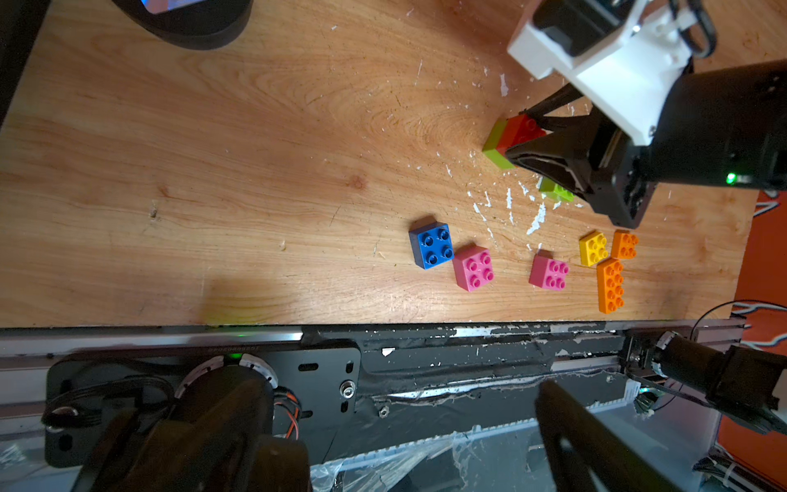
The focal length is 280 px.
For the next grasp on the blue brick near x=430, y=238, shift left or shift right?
Right.
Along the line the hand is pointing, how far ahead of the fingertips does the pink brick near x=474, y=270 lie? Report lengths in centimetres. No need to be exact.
Around 16 cm.
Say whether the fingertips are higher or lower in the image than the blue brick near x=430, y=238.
Lower.
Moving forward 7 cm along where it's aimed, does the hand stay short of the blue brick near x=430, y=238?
Yes.
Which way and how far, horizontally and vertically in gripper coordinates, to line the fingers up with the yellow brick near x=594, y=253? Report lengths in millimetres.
245 mm to the right, then 82 mm down.
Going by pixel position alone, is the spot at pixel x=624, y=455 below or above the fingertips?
Below.
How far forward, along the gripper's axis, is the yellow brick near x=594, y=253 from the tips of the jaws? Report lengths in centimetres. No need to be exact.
Around 24 cm.
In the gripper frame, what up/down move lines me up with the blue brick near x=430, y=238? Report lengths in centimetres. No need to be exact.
2 cm down.
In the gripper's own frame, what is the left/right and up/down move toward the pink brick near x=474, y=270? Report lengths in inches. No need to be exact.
3 in to the right, then 2 in down.
